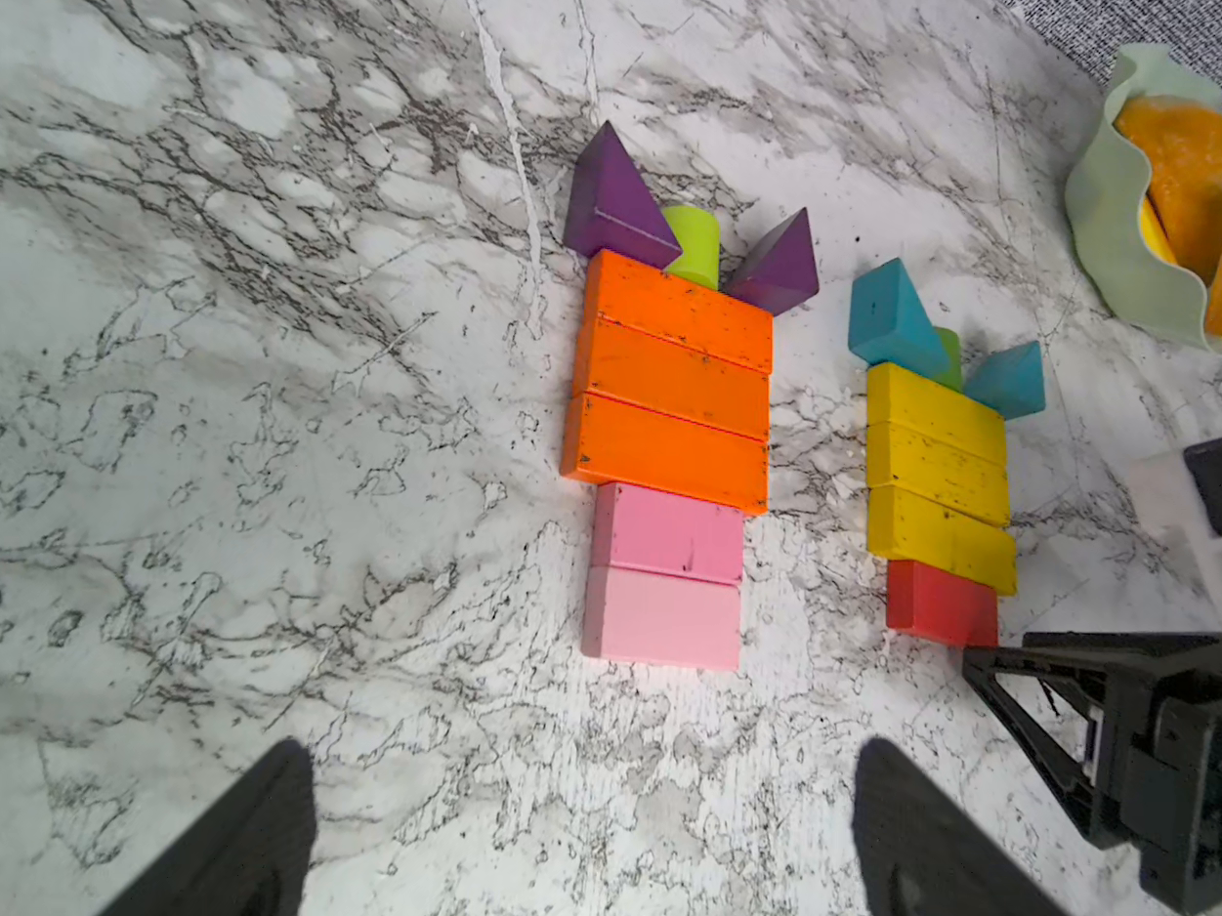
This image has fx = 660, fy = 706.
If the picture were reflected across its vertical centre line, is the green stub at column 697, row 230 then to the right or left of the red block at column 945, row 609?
Right.
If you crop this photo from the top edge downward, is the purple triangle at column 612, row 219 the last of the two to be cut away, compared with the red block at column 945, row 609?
No.
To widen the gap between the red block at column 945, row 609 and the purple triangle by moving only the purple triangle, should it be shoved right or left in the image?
Left.
